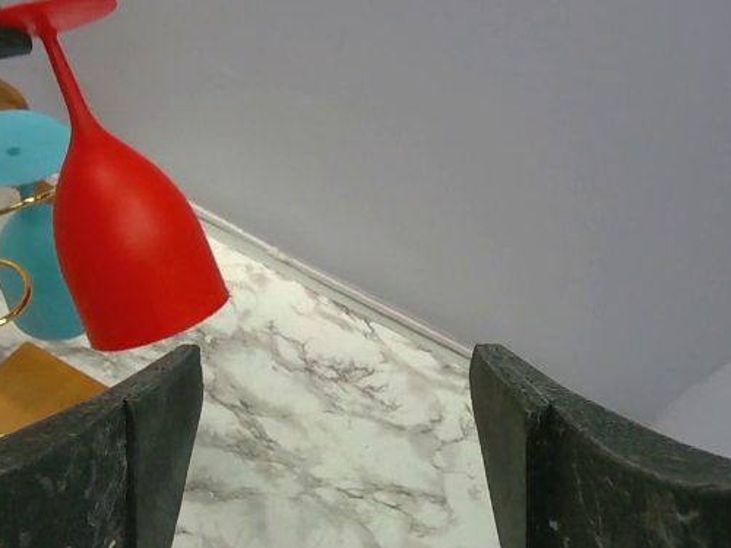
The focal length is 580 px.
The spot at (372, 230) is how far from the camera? around 75 cm
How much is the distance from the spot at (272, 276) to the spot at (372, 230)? around 16 cm
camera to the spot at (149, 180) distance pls around 30 cm
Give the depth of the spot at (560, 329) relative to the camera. around 73 cm
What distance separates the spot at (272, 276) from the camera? around 80 cm
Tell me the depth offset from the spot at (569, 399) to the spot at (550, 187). around 50 cm
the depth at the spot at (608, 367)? around 73 cm
